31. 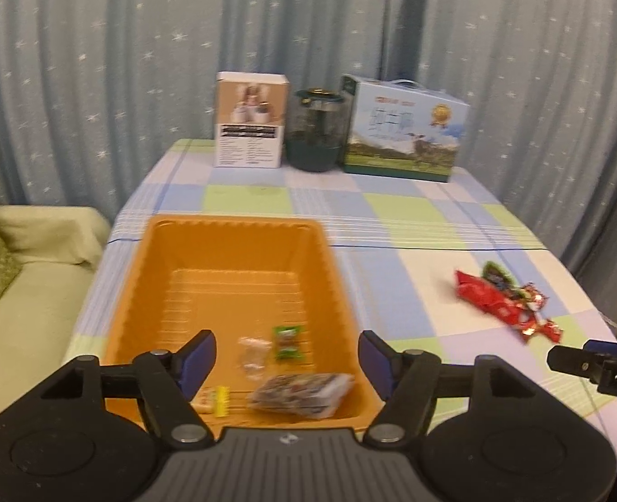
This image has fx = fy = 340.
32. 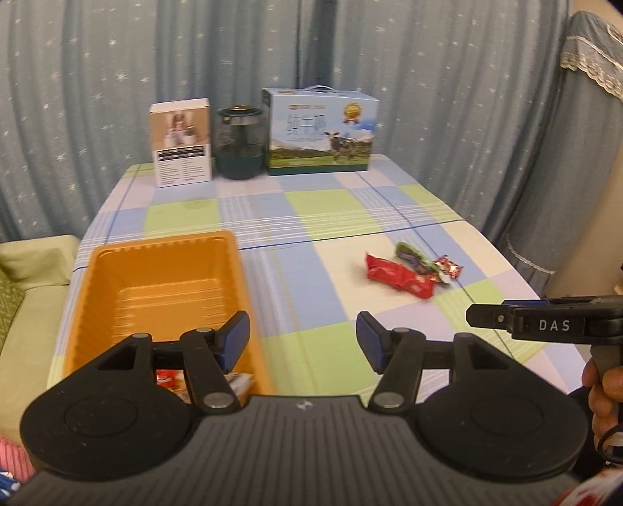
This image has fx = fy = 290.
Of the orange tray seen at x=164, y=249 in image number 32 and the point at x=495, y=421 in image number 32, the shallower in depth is the point at x=495, y=421 in image number 32.
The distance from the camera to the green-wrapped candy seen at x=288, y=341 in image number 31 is 13 in.
